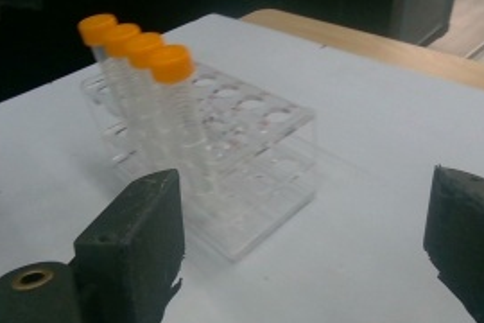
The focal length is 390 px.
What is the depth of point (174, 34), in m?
0.514
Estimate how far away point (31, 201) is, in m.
0.300
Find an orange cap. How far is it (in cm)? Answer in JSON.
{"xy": [171, 61], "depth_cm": 18.4}
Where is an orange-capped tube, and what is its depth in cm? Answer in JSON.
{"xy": [126, 31], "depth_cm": 21.3}
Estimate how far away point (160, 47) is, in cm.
19.7
